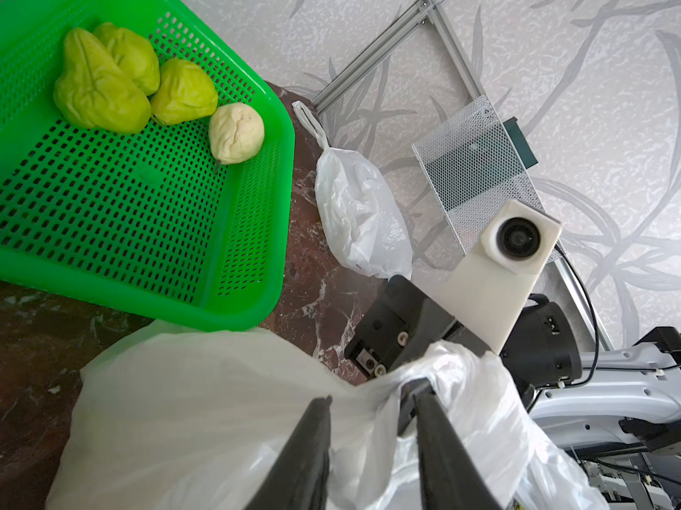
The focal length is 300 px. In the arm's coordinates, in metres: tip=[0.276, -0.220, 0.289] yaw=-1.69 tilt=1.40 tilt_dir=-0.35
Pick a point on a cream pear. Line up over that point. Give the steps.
Cream pear: pixel (236, 133)
Where the gripper would land: (63, 505)
Gap right in the picture ~ -0.056 m (measured in the arm's xy plane; from this camera angle, the point appears right of the landing spot)
Gap up in the picture ~ 0.376 m
Picture right, in the arm's axes = (cos(yaw), sin(yaw)) = (cos(-1.69), sin(-1.69)) = (-0.119, -0.993)
Picture up, in the arm's axes = (-sin(yaw), cos(yaw)) = (0.993, -0.119)
Move = gap right * picture right + gap up * picture up = -0.056 * (-0.119, -0.993) + 0.376 * (0.993, -0.119) = (0.380, 0.011) m
New position = tip + move = (0.276, -0.220) + (0.380, 0.011) = (0.656, -0.209) m
Distance to move = sqrt(0.380**2 + 0.011**2) = 0.380 m
Lined up to begin with (within 0.02 m)? 0.380 >= 0.02, so no
